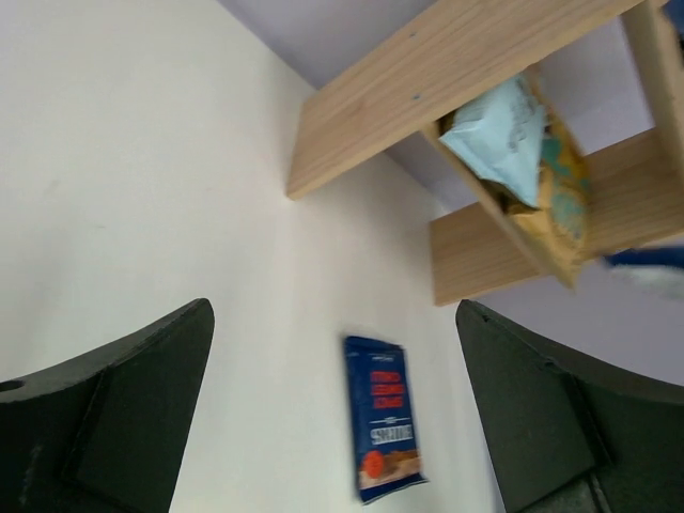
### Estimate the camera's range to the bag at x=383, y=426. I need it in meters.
Approx. 0.528 meters

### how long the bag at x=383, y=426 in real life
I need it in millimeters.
Approx. 188 millimeters

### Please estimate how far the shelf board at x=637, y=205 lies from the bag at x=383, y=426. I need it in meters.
Approx. 0.500 meters

